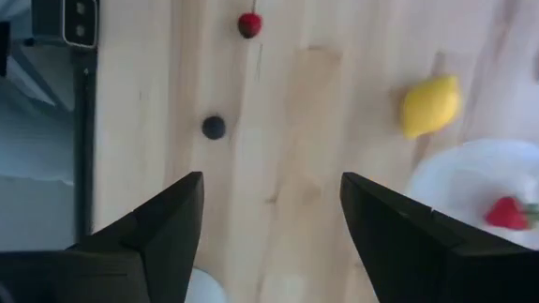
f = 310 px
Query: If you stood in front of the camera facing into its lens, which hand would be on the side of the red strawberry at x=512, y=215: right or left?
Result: Left.
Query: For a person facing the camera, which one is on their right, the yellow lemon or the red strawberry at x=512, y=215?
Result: The yellow lemon.
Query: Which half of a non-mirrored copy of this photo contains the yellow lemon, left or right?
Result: Right.
